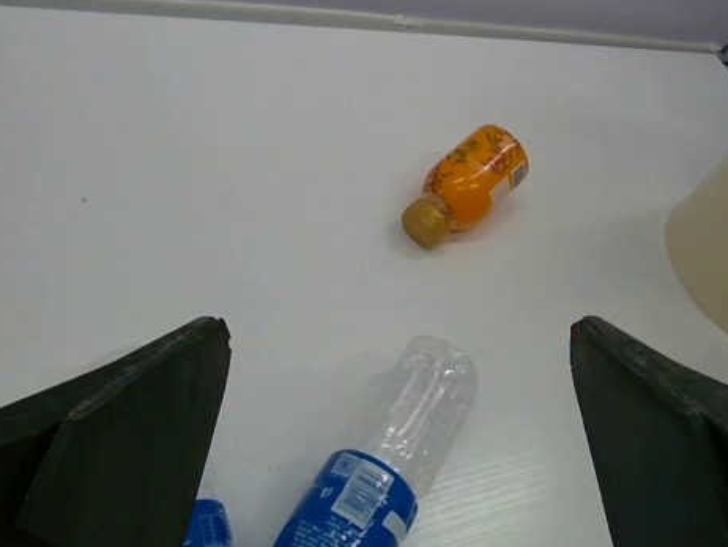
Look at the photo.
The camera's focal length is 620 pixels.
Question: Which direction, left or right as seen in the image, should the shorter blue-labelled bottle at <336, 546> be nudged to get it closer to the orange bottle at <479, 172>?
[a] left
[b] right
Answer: b

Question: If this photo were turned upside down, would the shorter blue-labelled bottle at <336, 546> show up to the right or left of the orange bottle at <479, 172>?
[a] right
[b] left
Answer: a

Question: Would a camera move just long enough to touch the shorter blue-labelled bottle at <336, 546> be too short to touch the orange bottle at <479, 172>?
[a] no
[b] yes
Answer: b

